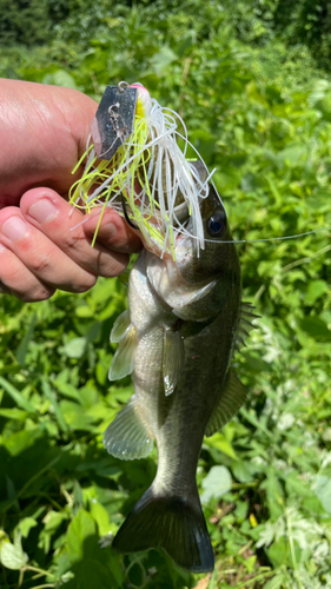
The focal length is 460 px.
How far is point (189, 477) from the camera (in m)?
0.293
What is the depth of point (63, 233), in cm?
26.5
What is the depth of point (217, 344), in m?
0.269
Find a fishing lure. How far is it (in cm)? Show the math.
Location: (143, 170)
Endpoints: (107, 87), (173, 257)
Size in the image = √((173 − 107)² + (257 − 87)²) = 182 px
Actual size ≈ 9.3 cm
Depth = focal length × actual size ÷ size in the image = 460 × 9.3 ÷ 182 = 23.5 cm
